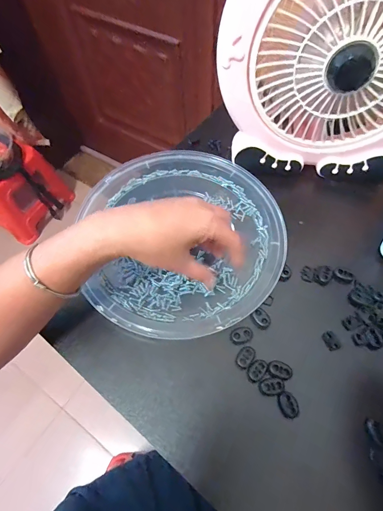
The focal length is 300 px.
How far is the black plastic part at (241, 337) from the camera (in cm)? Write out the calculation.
Opposite edges: (229, 335), (253, 335)
Physical size ≈ 2.4 cm
Apparent size = 253 - 229 = 24 px
Depth = focal length · physical size / apparent size = 300 · 2.4 / 24 = 30.0 cm
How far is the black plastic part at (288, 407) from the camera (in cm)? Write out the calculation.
Opposite edges: (281, 392), (295, 418)
Physical size ≈ 2.6 cm
Apparent size = √((295 - 281)² + (418 - 392)²) = 30 px
Depth = focal length · physical size / apparent size = 300 · 2.6 / 30 = 26.0 cm
